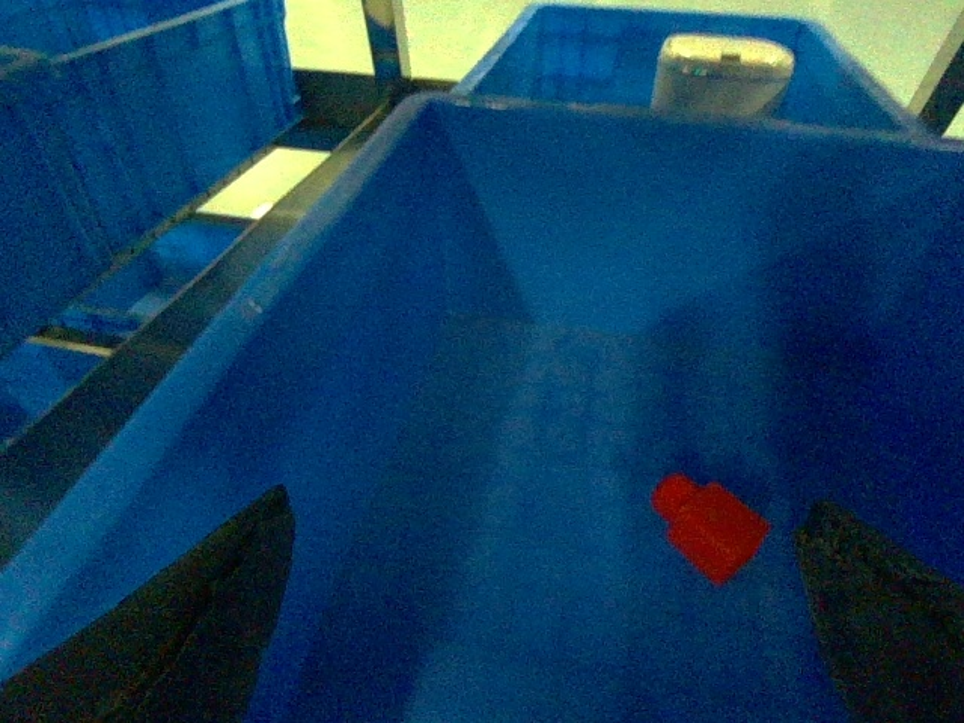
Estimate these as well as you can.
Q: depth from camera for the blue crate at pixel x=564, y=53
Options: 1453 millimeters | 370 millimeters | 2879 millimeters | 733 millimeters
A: 733 millimeters
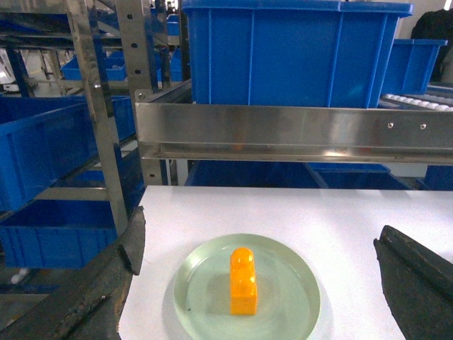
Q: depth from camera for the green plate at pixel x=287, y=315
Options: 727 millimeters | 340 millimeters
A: 340 millimeters
